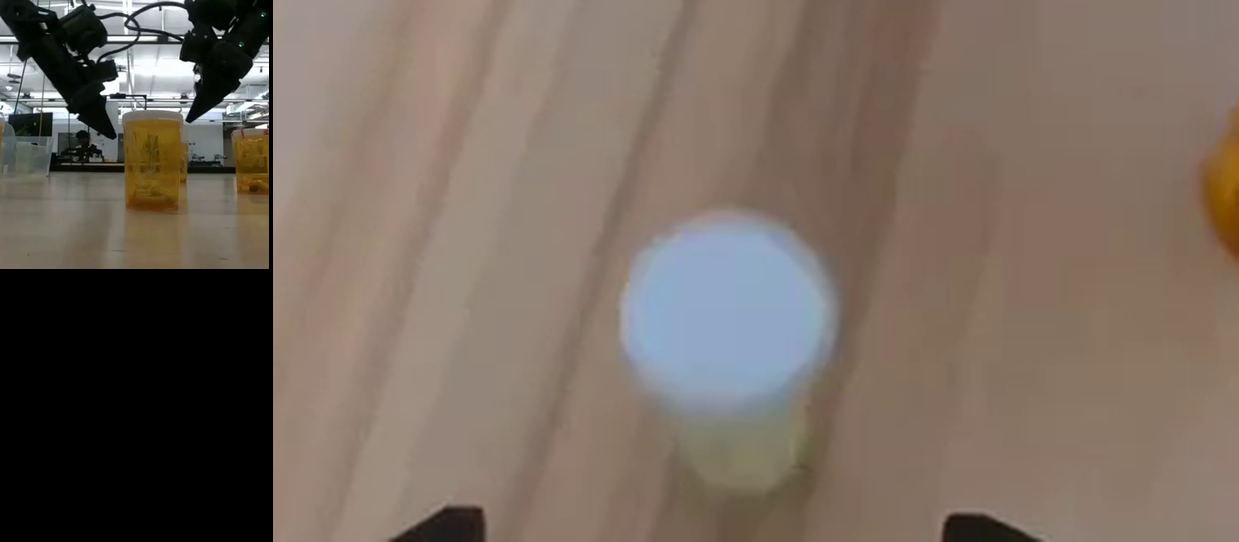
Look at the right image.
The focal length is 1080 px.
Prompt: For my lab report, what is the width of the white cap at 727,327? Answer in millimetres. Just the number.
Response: 27

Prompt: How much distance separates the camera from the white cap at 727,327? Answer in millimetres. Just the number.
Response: 139

